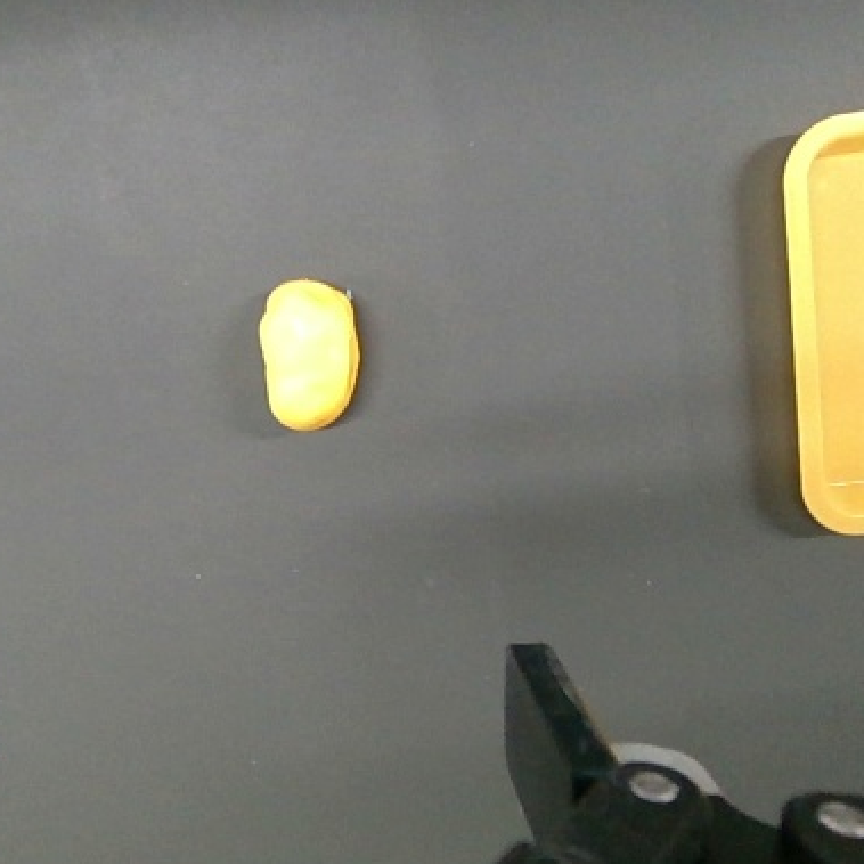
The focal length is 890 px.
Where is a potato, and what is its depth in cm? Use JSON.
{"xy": [311, 354], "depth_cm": 53.5}
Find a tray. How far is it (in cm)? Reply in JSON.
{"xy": [812, 361], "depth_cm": 54.7}
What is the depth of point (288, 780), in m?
0.635
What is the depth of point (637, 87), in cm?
55.0
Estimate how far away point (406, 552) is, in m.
0.604
